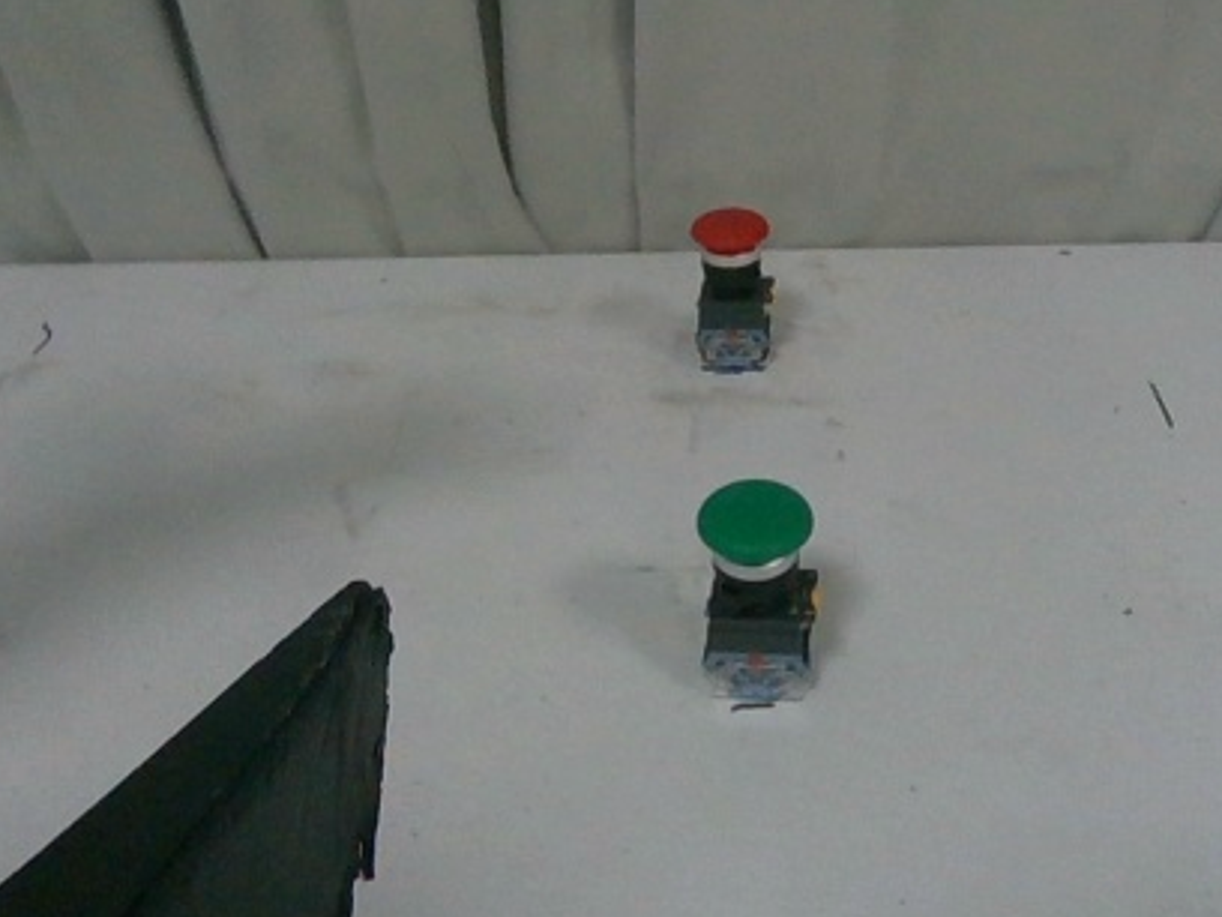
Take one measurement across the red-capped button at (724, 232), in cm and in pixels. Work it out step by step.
True size ≈ 3.6 cm
Opposite edges: (693, 232), (768, 232)
Size in the image = 768 - 693 = 75 px
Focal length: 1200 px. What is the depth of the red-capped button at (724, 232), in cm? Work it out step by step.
Distance from the camera = focal length · true size / size in the image = 1200 · 3.6 / 75 = 57.6 cm
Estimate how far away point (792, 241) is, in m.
0.697
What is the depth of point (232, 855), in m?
0.073
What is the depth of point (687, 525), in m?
0.500
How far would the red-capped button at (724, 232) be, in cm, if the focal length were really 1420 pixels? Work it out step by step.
Distance from the camera = focal length · true size / size in the image = 1420 · 3.6 / 75 = 68.2 cm
